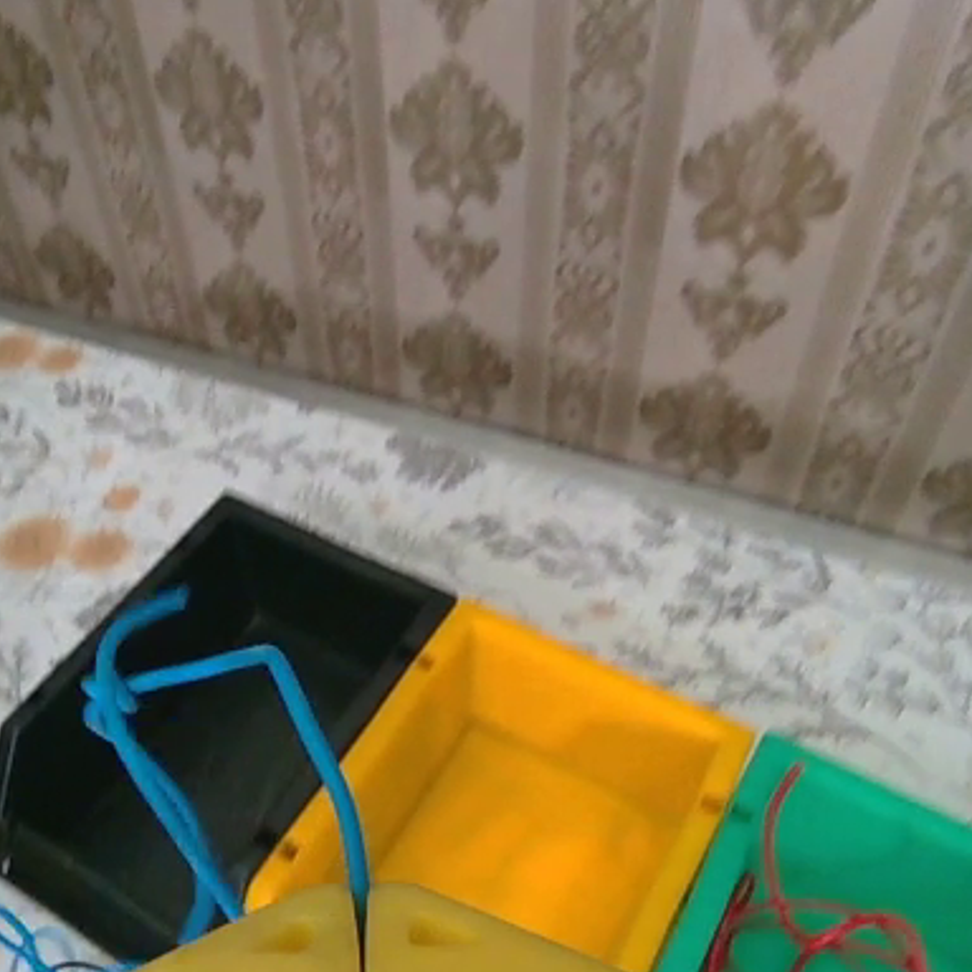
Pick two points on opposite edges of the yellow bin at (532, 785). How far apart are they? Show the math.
Real size ≈ 11.8 cm
Edges: (375, 718), (696, 866)
Size in pixels = √((696 - 375)² + (866 - 718)²) = 353 px
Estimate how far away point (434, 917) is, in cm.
8.2
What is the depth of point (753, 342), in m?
0.471
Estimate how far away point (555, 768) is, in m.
0.423
